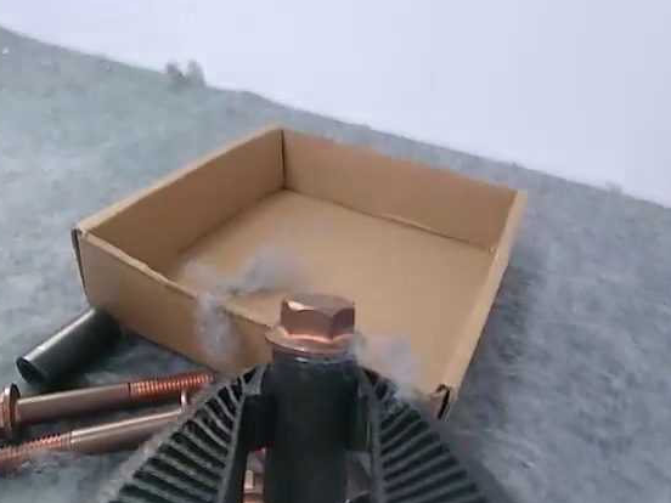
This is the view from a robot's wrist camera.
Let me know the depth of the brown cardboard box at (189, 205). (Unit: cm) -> The camera is 26.5 cm from the brown cardboard box at (189, 205).
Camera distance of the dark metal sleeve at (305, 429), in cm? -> 10.9 cm, roughly.
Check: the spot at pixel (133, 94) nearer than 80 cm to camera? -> yep
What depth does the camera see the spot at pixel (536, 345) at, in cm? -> The depth is 23.9 cm.
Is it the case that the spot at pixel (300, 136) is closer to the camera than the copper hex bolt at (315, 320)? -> nope
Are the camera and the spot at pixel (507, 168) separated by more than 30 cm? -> yep
